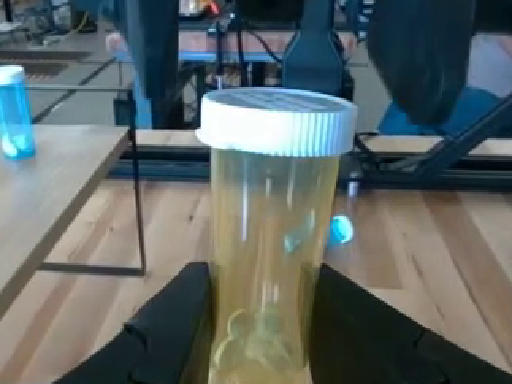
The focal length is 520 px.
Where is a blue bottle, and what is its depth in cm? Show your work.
Pixel: (2, 76)
Opposite edges: (2, 65), (16, 159)
Apparent span = √((16 − 2)² + (159 − 65)²) = 95 px
Actual span ≈ 6.5 cm
Distance = focal length × actual span ÷ apparent span = 520 × 6.5 ÷ 95 = 35.6 cm
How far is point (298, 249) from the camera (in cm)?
9.9
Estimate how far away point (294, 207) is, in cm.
9.6
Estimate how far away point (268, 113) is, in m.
0.089
